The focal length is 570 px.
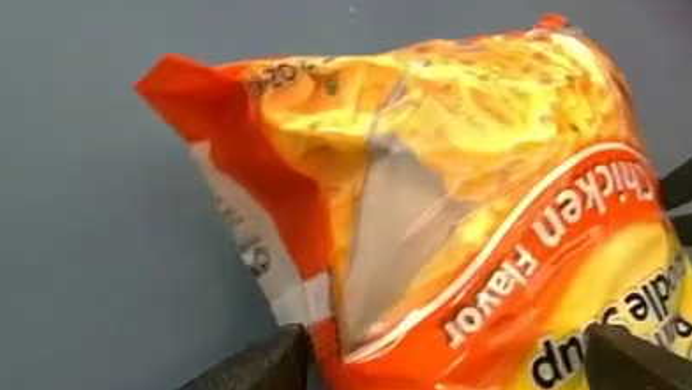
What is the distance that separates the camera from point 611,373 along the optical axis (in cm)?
9.0

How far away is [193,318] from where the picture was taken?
0.396 ft

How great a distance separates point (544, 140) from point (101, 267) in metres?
0.092

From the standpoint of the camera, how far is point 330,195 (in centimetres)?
9.8

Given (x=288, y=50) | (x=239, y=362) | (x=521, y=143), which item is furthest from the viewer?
(x=288, y=50)

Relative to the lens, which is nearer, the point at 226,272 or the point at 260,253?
the point at 260,253

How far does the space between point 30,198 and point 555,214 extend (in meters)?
0.103

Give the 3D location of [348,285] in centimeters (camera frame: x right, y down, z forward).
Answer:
(0.1, 1.5, 9.5)

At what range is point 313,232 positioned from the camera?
0.099 metres

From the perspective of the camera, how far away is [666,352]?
0.085 m

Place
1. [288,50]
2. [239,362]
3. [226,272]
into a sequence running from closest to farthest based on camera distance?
[239,362] < [226,272] < [288,50]

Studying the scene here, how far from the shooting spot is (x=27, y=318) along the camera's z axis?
11.0 cm

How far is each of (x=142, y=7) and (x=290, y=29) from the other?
0.038 meters

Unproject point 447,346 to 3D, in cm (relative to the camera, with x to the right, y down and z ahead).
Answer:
(1.7, 2.5, 9.1)

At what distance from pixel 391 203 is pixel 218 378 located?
0.130 ft

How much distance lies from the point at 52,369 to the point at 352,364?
0.057 m

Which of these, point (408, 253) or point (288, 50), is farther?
point (288, 50)

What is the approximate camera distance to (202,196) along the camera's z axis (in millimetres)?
134

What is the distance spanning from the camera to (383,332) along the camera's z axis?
0.303ft

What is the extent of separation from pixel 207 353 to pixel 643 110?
0.190 m

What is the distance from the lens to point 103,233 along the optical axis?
0.399ft

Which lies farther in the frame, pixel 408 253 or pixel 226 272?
pixel 226 272

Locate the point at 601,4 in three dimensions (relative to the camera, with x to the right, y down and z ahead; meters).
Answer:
(0.108, -0.081, 0.241)
